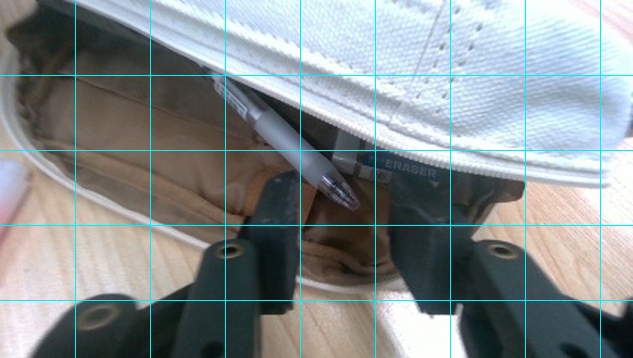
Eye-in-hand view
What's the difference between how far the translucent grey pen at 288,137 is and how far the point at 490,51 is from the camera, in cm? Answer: About 6.3 centimeters.
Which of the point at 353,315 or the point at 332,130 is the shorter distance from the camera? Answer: The point at 353,315.
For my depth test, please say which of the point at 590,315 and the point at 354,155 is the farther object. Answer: The point at 354,155.
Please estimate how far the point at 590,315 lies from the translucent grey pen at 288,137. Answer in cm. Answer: About 10.3 centimeters.
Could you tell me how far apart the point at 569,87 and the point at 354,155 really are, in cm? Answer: About 7.3 centimeters.
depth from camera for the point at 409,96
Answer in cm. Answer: About 7.4 centimeters.
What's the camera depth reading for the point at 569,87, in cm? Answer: About 6.8 centimeters.
